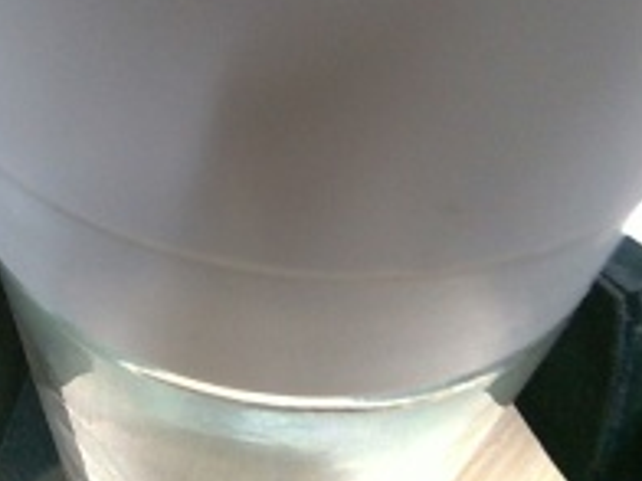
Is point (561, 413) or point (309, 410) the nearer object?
point (309, 410)

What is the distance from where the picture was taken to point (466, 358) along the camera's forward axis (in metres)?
0.069

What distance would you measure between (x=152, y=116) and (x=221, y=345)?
2.4 centimetres

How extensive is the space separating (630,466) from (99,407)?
5.7 centimetres

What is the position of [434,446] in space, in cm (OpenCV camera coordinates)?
(1.2, 2.2, 8.2)

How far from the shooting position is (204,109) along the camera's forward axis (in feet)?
0.144

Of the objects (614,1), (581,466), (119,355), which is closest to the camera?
(614,1)

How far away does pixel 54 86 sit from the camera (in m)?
0.045

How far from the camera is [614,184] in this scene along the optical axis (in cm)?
5.7

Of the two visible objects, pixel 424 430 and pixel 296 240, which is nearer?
pixel 296 240

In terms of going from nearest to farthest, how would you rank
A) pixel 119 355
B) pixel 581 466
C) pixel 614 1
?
pixel 614 1
pixel 119 355
pixel 581 466

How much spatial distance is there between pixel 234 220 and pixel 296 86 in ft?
0.039

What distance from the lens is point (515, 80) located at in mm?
45

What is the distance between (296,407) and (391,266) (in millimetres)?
20

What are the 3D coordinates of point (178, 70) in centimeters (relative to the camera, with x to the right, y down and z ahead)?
(-0.9, -1.0, 4.2)

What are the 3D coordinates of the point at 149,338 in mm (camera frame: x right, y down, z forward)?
(-15, 9, 62)

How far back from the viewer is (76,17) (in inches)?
1.61

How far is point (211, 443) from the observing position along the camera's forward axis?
73 mm

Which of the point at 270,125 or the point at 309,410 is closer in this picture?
the point at 270,125

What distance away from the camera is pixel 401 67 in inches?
1.67

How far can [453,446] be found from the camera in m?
0.085
